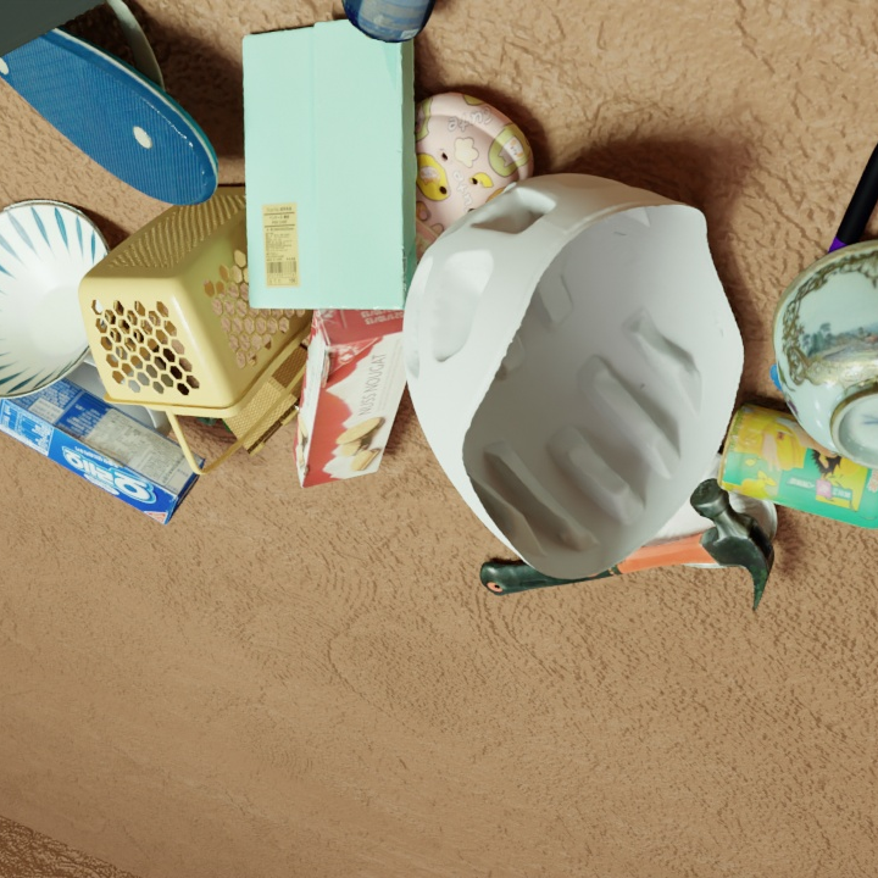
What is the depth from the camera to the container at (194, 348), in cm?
85.1
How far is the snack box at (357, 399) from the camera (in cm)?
90.1
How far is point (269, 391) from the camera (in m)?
0.965
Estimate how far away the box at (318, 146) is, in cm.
74.3
